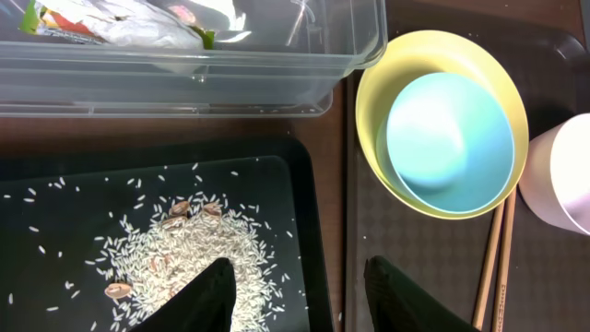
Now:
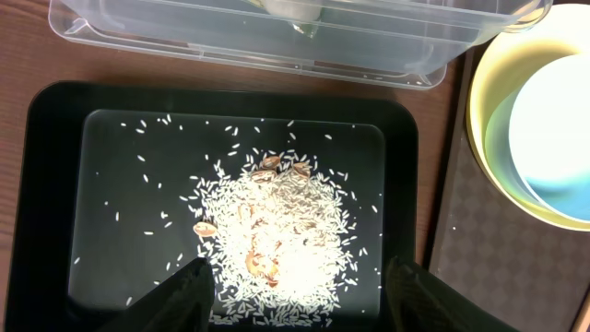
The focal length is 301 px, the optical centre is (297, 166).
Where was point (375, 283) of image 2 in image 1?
[302, 305]
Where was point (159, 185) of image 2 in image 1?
[60, 254]
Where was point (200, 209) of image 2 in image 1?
[110, 270]
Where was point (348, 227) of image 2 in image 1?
[266, 257]
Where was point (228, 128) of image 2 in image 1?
[130, 181]
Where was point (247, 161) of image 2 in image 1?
[155, 211]
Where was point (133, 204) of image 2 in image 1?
[29, 280]
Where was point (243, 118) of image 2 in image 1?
[145, 169]
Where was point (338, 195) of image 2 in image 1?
[253, 228]
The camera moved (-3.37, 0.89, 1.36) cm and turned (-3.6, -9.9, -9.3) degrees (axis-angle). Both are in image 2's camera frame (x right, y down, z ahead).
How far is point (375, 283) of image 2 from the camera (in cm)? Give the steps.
Match in image 1: (302, 305)
Lens distortion: small
Corrected for the turn = (302, 305) rotated by (3.6, 9.9, 9.3) degrees = (333, 287)
Shift in x = 333 - 375 = -42 px
Pixels from centre = 333 - 297 = 36 px
Depth = (focal length × move right - pixels from centre × move ahead) / shift = (301 × (-3.37) - 36 × 1.36) / (-42) = (-1014.37 - 48.96) / (-42) = -1063.33 / (-42) = 25.3 cm
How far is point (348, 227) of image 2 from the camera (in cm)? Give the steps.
Match in image 1: (266, 257)
Lens distortion: small
Corrected for the turn = (266, 257) rotated by (3.6, 9.9, 9.3) degrees = (306, 234)
Shift in x = 306 - 348 = -42 px
Pixels from centre = 306 - 297 = 9 px
Depth = (focal length × move right - pixels from centre × move ahead) / shift = (301 × (-3.37) - 9 × 1.36) / (-42) = (-1014.37 - 12.24) / (-42) = -1026.61 / (-42) = 24.4 cm
